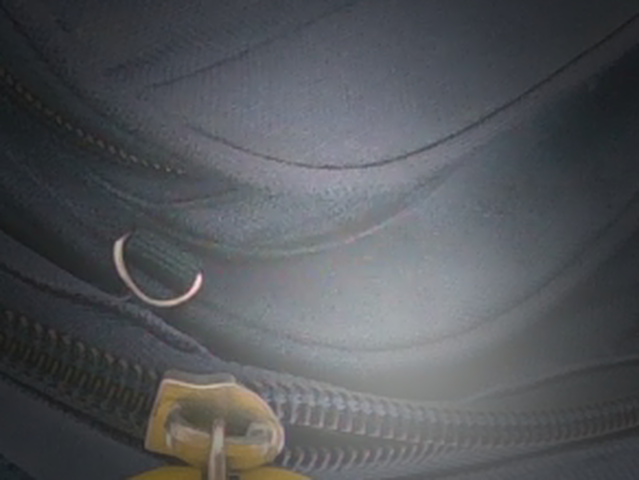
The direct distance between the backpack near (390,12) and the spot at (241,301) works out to 60 millimeters.
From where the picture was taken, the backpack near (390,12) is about 152 millimeters away.
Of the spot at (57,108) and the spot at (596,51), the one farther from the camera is the spot at (596,51).
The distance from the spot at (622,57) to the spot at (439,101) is 70 millimeters.
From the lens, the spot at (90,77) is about 107 millimeters away.
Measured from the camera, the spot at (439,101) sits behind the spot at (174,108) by 33 millimeters.
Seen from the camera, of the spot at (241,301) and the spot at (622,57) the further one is the spot at (622,57).
